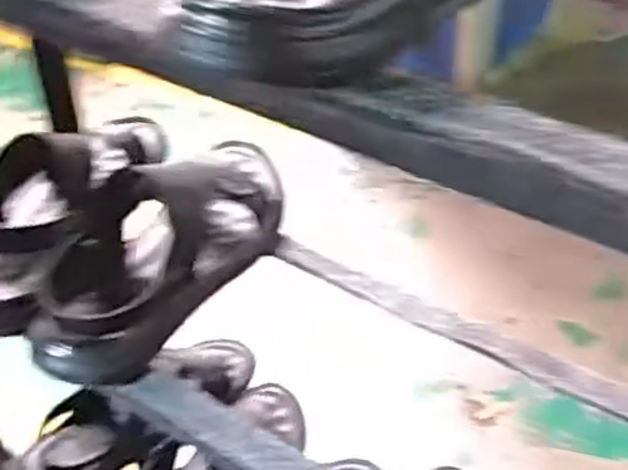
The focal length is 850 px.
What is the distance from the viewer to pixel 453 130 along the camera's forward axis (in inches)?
12.32

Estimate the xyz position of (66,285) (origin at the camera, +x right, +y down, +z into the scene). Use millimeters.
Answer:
(-192, 39, 661)

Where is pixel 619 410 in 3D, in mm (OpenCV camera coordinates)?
(214, 123, 589)

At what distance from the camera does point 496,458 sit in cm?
193.7

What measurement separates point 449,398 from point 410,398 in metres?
0.097

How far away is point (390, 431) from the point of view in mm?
1987

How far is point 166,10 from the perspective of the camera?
1.119 feet

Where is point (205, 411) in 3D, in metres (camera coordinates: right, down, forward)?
(-0.076, 0.125, 0.601)

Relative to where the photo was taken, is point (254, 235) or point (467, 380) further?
point (467, 380)

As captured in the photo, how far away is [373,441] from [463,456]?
0.207 metres

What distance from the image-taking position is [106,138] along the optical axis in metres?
0.824

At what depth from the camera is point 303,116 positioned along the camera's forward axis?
35.6cm

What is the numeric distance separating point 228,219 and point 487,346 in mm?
239

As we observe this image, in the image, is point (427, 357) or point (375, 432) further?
point (427, 357)

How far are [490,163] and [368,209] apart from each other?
223.7 centimetres

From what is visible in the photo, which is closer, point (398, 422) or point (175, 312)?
point (175, 312)

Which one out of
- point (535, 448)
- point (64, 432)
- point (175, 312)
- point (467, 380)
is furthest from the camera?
point (467, 380)

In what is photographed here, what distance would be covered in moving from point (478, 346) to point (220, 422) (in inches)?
8.07

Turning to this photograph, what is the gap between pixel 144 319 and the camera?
2.151 feet

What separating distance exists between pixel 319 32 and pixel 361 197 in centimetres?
220.2

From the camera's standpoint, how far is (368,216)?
2554 mm

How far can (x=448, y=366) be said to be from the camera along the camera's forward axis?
2164 millimetres

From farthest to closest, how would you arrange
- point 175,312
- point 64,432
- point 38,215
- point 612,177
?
point 64,432, point 38,215, point 175,312, point 612,177
